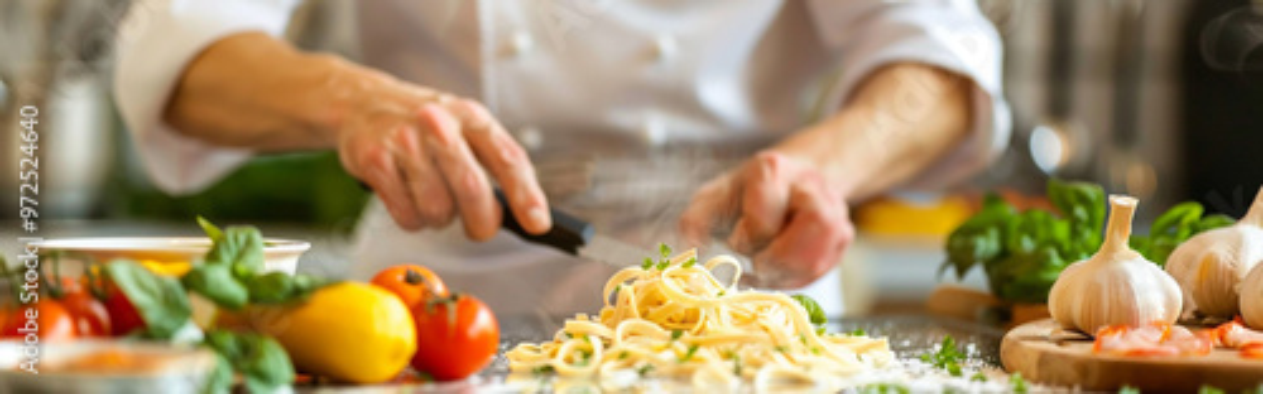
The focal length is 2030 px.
Prompt: Less than 60cm between the lens and the cherry tomato seen at (453, 337)?
Response: No

Prompt: I need to know: is the white bowl seen at (167, 251) over 200cm from the camera?
Response: No

Prompt: What's the range from the camera to the spot at pixel (221, 114) (cm)?
Response: 158cm

Prompt: What's the 3D distance the knife seen at (572, 236) to the white bowl seen at (167, 251) (cm)?
Response: 35cm

Prompt: Less than 70cm between the lens and the knife seen at (572, 236)?
Response: No

Prompt: Give me the range from the camera to the spot at pixel (860, 16). In cm, please.
Response: 161cm

